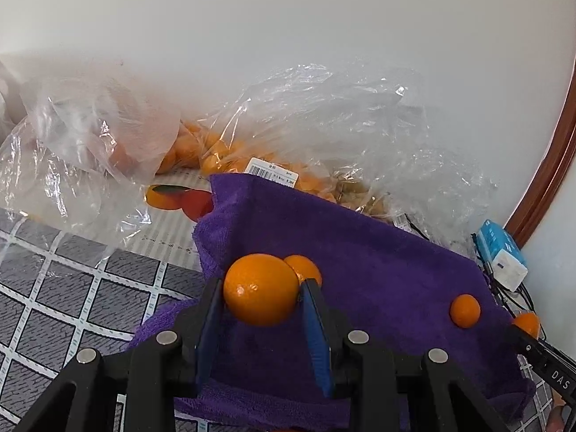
Operator: Which has the lower depth value, the purple towel at [354, 259] or the small orange at [303, 268]?
Robot: small orange
Operator: gripper aperture needed for the smooth orange fruit at [261, 290] (centimeters)? Digits only.
Robot: 3.1
Operator: How far off is the smooth orange fruit at [261, 290] from whoever took this picture (centimeters)? Digits only.
Robot: 10.2
